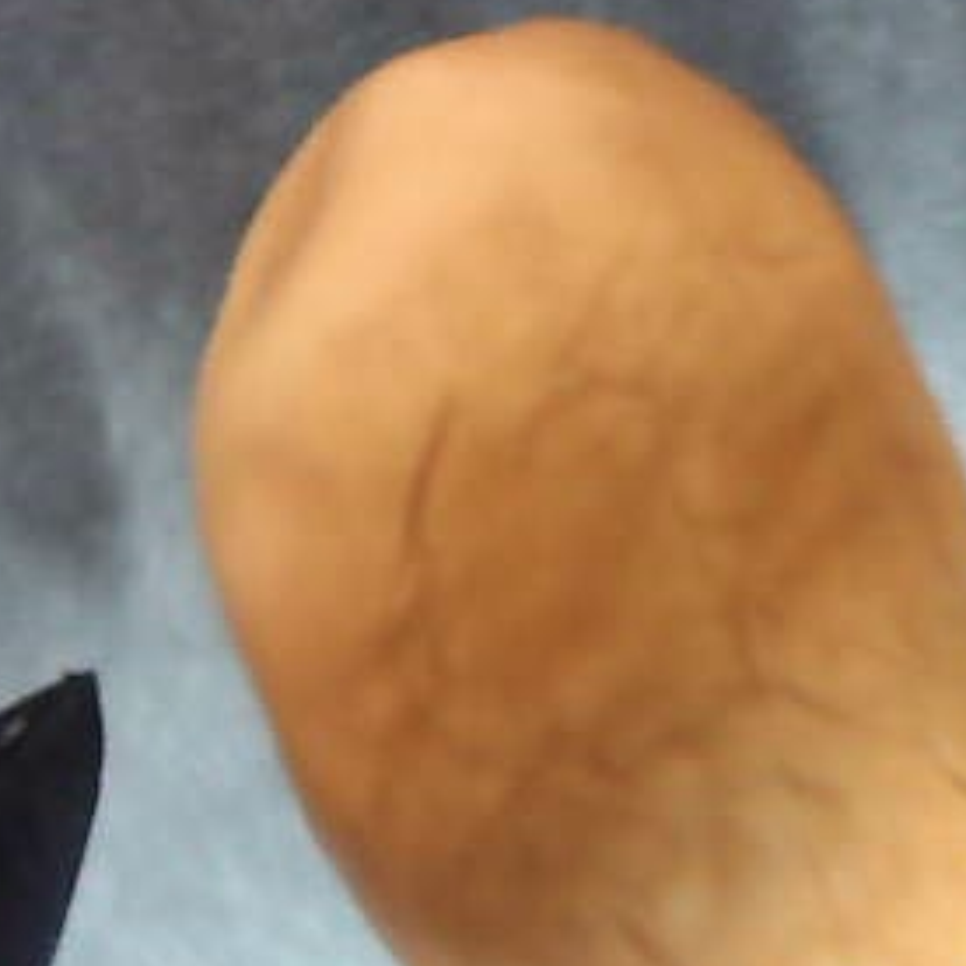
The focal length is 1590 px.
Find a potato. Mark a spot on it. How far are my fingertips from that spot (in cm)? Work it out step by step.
Where the fingertips would meet: pixel (642, 718), depth: about 13.3 cm
Potato: pixel (624, 610), depth: about 11.0 cm
Forward = object depth - fingertip depth = 11.0 - 13.3 = -2.3 cm
Right of the fingertips: about -0.1 cm
Down from the fingertips: about -1.2 cm
Straight-line distance = sqrt(forward^2 + right^2 + down^2) = sqrt((-2.3)^2 + (-0.1)^2 + (-1.2)^2) = 2.6 cm
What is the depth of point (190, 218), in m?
0.156
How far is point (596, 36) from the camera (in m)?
0.123
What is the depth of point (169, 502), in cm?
15.8
